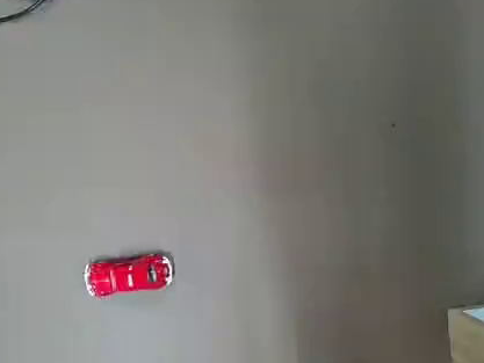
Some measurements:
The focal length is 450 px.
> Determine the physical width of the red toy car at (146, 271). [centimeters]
4.3 centimeters
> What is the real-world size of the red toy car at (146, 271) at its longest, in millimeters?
119 millimeters
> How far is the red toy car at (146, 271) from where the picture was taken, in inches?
23.4 inches
